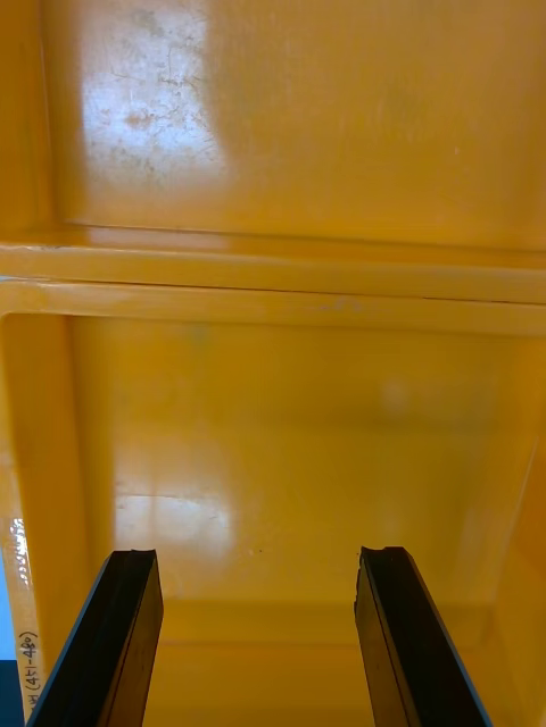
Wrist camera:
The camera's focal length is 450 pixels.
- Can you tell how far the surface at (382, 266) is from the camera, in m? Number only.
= 0.192
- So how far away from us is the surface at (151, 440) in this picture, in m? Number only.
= 0.286
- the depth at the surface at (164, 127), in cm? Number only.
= 23.2
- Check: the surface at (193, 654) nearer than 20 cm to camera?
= No
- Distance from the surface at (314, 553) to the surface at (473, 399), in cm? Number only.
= 15.3
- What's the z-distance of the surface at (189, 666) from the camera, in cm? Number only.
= 32.2
